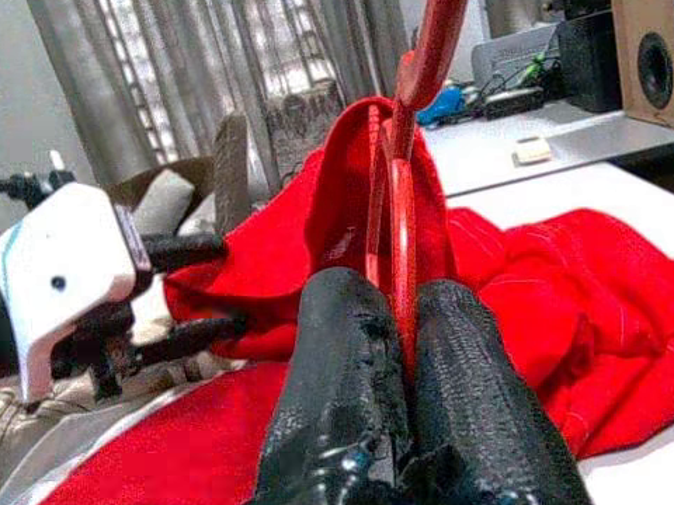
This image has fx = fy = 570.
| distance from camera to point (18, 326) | 8.8 in |
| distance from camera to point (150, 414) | 10.8 in |
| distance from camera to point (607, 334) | 11.1 in |
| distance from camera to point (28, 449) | 11.3 in |
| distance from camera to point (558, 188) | 27.0 in |
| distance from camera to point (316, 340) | 2.8 in |
